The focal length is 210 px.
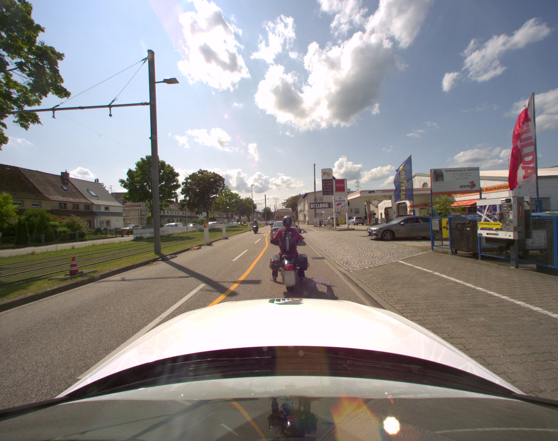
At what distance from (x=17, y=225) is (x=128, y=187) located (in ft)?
36.8

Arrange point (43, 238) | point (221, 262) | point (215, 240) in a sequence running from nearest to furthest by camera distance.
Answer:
point (221, 262) < point (215, 240) < point (43, 238)

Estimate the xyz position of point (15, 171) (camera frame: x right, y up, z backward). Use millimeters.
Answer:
(-37388, 6565, -29157)

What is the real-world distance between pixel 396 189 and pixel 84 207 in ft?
153

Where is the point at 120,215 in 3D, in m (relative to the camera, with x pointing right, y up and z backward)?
(-32.55, 0.77, -41.91)

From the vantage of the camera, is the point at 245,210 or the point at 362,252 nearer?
the point at 362,252

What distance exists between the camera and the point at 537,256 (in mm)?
4915

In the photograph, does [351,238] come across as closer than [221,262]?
No

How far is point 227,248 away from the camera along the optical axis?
11937 mm

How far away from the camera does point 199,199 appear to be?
3815cm

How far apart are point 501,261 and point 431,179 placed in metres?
3.49

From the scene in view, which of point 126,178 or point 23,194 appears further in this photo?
point 23,194

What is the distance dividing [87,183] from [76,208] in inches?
348

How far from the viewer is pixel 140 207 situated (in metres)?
46.4

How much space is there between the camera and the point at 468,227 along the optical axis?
6876mm

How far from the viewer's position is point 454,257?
22.2 feet

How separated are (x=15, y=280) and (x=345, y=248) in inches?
469

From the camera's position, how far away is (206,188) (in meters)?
38.9

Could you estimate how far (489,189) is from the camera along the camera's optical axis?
2274cm

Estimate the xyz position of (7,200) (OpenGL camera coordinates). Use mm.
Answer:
(-28937, 1984, -21953)

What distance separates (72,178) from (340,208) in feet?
154

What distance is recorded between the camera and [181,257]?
388 inches

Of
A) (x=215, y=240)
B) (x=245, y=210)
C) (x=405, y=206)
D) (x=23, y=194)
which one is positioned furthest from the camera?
(x=245, y=210)
